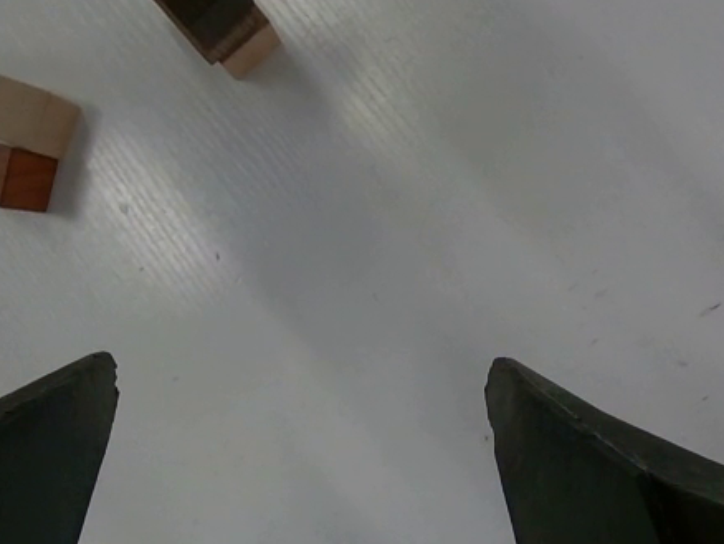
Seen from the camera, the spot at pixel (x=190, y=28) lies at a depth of 25.6 cm.
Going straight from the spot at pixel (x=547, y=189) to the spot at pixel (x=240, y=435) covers 19.8 cm.
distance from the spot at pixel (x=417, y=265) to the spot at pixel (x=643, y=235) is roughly 10.8 cm
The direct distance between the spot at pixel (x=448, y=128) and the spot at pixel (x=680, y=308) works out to 14.1 cm.
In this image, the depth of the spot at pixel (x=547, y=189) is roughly 32.0 cm.
